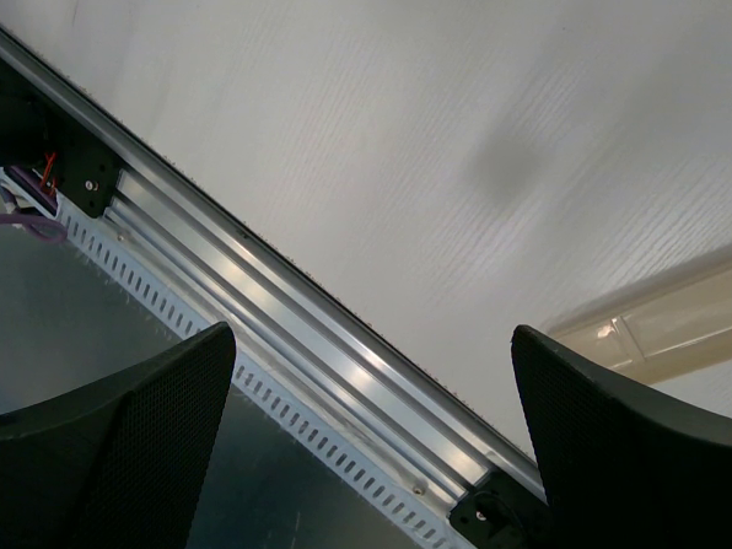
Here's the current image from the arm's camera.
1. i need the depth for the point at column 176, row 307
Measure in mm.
approx. 454 millimetres
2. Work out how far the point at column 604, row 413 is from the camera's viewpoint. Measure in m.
approx. 0.085 metres
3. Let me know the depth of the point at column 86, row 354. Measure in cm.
approx. 52.9 centimetres
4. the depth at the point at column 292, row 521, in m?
approx. 0.476 metres
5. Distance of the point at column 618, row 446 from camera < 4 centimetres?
no
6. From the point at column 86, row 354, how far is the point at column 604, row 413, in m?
approx. 0.567 metres
